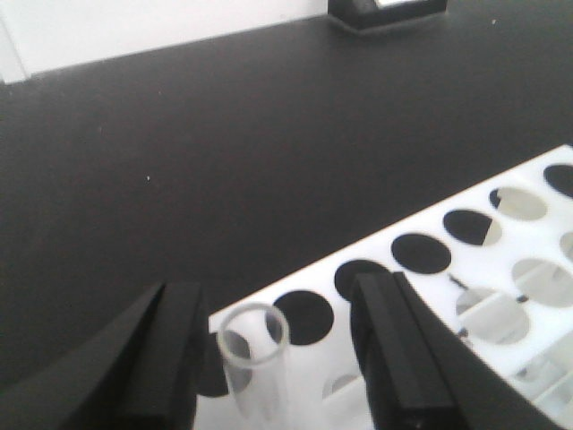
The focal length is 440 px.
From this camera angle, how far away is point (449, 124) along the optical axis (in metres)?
0.42

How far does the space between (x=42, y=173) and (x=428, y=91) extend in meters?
0.39

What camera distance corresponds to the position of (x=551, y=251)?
176 mm

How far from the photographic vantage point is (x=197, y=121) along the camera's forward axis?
444 millimetres

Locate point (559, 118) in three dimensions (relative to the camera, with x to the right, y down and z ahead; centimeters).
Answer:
(26.6, -7.4, 41.6)

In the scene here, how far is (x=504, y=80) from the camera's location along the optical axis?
1.570ft

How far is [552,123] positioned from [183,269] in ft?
1.18

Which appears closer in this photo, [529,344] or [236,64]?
[529,344]

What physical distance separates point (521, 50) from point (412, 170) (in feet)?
0.94

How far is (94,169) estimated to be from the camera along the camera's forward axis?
1.273 ft

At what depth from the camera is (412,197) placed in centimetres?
34.4

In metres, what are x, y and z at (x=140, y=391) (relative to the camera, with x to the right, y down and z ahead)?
(-0.023, 0.034, 0.077)

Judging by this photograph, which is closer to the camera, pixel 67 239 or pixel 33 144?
pixel 67 239

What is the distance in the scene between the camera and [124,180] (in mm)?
375

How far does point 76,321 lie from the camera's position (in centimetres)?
27.1

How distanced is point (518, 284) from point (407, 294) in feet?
0.29

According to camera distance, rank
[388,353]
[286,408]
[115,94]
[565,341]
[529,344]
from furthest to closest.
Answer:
1. [115,94]
2. [565,341]
3. [529,344]
4. [286,408]
5. [388,353]

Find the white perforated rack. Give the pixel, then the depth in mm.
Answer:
(479,263), 172 mm

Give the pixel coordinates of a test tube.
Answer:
(252, 344)
